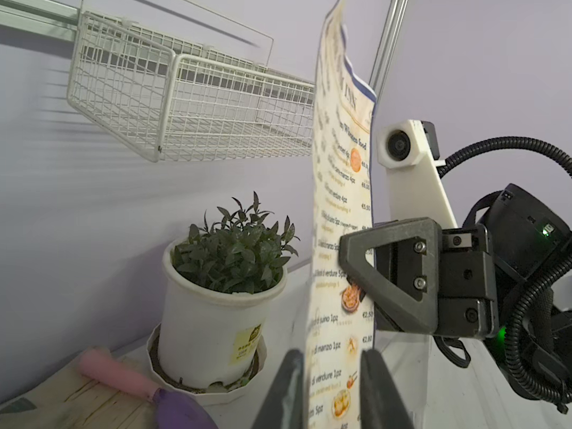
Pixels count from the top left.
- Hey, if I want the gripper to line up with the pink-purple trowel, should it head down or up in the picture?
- Down.
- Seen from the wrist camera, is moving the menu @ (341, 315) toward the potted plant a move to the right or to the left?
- Left.
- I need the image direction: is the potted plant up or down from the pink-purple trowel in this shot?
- Up.
